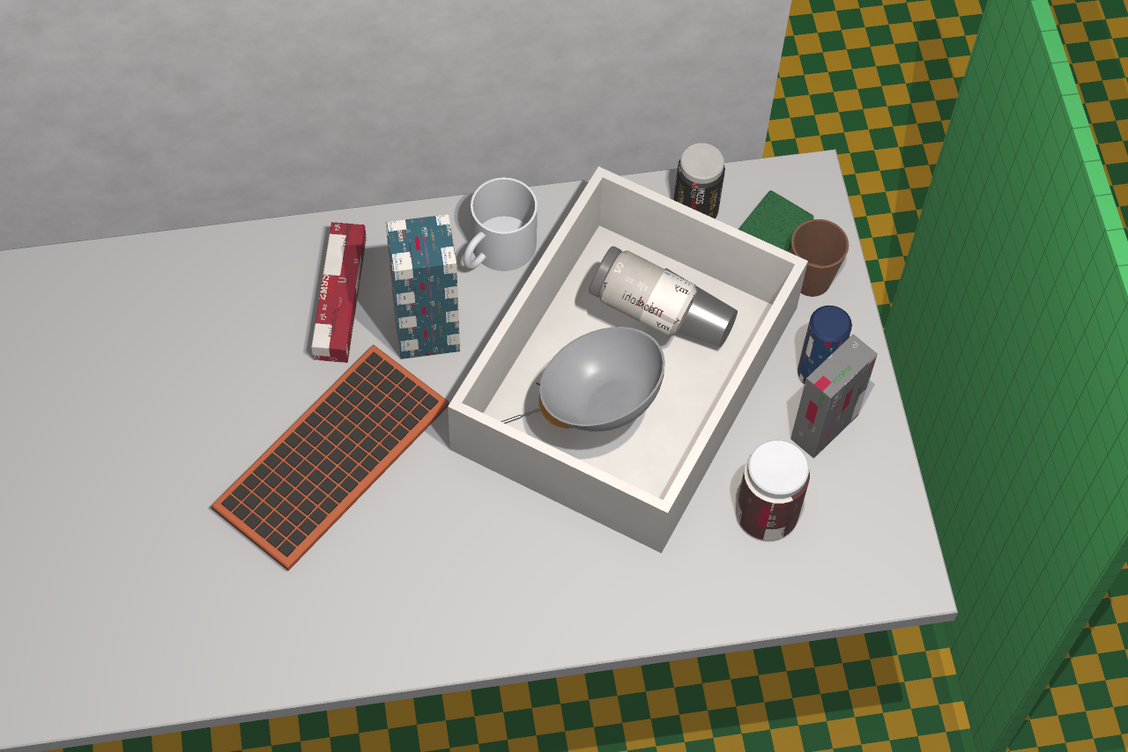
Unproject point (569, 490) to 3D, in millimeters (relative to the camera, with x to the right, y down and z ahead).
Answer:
(7, 140, 2648)

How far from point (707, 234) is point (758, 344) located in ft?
0.61

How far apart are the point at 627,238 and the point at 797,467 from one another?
0.46m

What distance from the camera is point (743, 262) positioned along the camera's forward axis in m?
2.79

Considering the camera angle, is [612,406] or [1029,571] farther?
[1029,571]

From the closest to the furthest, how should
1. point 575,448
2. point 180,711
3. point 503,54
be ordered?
point 180,711 < point 575,448 < point 503,54

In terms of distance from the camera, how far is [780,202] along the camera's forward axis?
2883 mm

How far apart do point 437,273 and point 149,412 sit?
432 mm

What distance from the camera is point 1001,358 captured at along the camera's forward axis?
9.416 ft

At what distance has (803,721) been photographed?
3.27m

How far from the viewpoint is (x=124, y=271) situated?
284.1 centimetres

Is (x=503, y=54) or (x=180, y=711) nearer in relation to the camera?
(x=180, y=711)

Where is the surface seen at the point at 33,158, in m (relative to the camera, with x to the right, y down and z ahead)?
(-0.790, -0.325, 3.204)

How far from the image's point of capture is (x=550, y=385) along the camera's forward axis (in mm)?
2664

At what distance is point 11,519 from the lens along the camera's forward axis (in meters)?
2.67

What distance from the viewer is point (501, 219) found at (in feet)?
9.48

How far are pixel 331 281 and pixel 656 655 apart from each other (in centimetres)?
65.1
